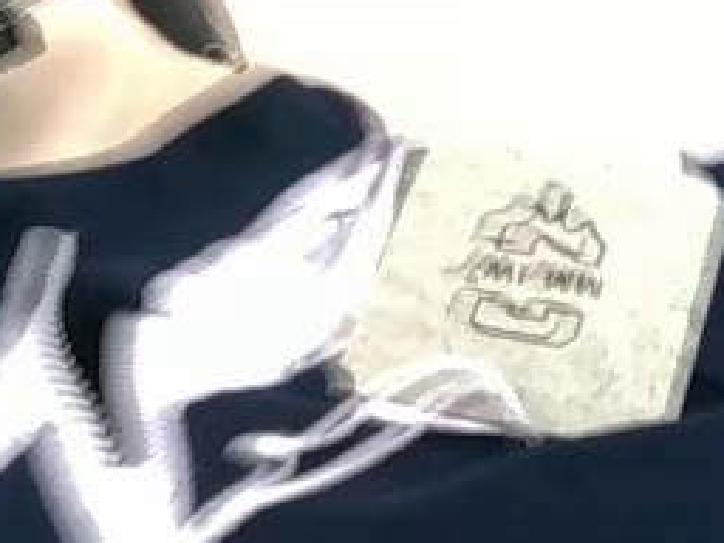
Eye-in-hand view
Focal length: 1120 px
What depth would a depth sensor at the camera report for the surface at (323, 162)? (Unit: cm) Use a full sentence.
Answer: The depth of the surface at (323, 162) is 28.3cm.
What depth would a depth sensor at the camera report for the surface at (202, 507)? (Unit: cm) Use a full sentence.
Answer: The depth of the surface at (202, 507) is 20.3cm.
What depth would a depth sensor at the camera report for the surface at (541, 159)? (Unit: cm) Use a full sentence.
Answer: The depth of the surface at (541, 159) is 24.2cm.
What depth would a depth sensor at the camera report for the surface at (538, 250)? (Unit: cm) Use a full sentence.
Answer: The depth of the surface at (538, 250) is 22.9cm.
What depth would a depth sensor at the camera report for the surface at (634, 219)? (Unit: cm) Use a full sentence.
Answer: The depth of the surface at (634, 219) is 22.9cm.
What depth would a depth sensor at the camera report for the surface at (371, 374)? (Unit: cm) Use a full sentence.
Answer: The depth of the surface at (371, 374) is 22.2cm.
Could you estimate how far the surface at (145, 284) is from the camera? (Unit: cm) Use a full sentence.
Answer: The surface at (145, 284) sits 26.2cm from the camera.
